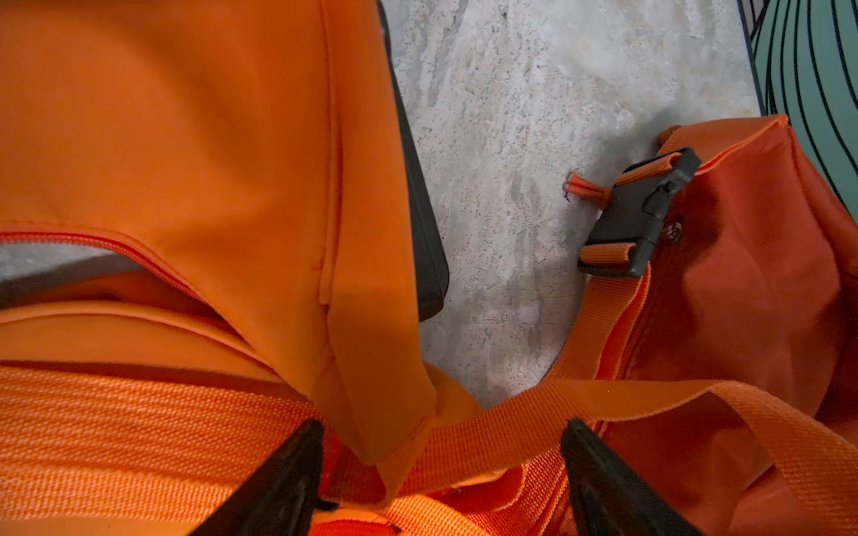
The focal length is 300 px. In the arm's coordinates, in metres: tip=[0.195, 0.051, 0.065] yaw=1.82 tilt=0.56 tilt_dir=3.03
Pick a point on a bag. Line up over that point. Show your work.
Bag: pixel (210, 153)
Spot straight below the gripper: (412, 375)
Error right in the image ~ -0.078 m
Error up in the image ~ 0.088 m
Image right, in the arm's axes = (cos(yaw), sin(yaw)) = (cos(1.82), sin(1.82)) = (-0.247, 0.969)
Image up, in the arm's axes = (-sin(yaw), cos(yaw)) = (-0.969, -0.247)
Move = error right * image right + error up * image up = -0.078 * (-0.247, 0.969) + 0.088 * (-0.969, -0.247) = (-0.066, -0.097) m
Goal = tip + move = (0.195, 0.051) + (-0.066, -0.097) = (0.129, -0.046) m
Distance to move = sqrt((-0.066)**2 + (-0.097)**2) = 0.117 m
Lined up already (within 0.02 m)? 0.117 >= 0.02, so no
